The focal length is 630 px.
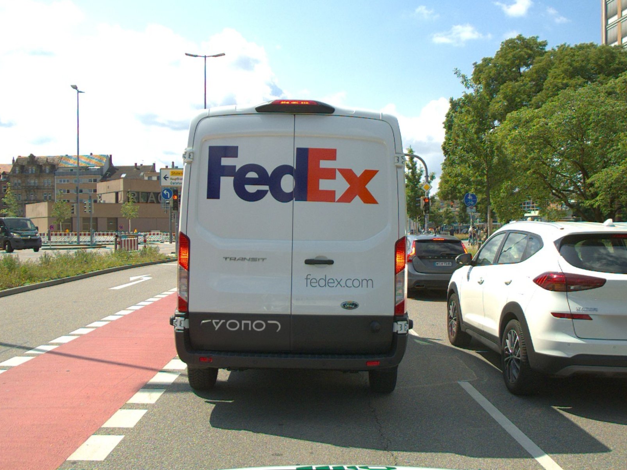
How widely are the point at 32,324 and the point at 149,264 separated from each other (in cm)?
1551

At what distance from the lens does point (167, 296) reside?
1434cm

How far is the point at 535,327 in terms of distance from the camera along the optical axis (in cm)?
564

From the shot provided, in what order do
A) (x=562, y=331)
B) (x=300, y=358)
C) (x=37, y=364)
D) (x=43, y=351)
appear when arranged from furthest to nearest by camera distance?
(x=43, y=351) → (x=37, y=364) → (x=562, y=331) → (x=300, y=358)

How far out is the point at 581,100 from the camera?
30.1 metres

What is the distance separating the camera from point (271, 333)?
519cm

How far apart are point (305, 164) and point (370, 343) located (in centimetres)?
148

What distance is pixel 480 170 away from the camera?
20.1m

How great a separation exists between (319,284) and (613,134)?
31499 millimetres

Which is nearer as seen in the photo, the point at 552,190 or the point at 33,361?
the point at 33,361

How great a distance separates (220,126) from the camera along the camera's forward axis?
5280 millimetres

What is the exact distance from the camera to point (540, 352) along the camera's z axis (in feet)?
18.5

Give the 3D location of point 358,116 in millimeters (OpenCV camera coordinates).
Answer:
(376, -942, 5261)

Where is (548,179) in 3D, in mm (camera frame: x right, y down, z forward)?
(11541, -2598, 31045)

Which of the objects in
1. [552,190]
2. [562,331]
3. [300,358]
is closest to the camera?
[300,358]

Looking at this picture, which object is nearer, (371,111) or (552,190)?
(371,111)

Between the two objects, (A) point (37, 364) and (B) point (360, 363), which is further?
(A) point (37, 364)

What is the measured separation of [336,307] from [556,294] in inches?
78.9

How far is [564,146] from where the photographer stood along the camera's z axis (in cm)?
3507

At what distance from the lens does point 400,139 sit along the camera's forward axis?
17.2ft

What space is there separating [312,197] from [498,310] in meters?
2.83

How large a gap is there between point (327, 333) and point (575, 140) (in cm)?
2942

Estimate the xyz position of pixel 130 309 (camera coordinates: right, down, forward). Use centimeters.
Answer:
(-346, 134, 1197)
